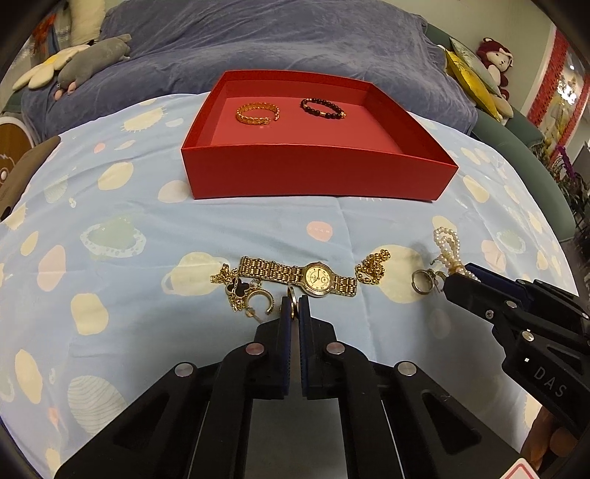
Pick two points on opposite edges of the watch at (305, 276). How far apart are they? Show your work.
Actual size ~ 7.7 cm
Edges: (241, 258), (356, 290)
Apparent size = sqrt((356 - 241)**2 + (290 - 258)**2) = 119 px
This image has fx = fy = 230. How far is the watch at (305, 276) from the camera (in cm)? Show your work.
Distance from the camera = focal length * actual size / apparent size = 230 * 7.7 / 119 = 14.9 cm
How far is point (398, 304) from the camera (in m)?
0.143
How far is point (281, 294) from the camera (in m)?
0.137
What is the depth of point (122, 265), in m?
0.127
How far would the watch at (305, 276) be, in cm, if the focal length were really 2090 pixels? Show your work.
Distance from the camera = focal length * actual size / apparent size = 2090 * 7.7 / 119 = 135.2 cm
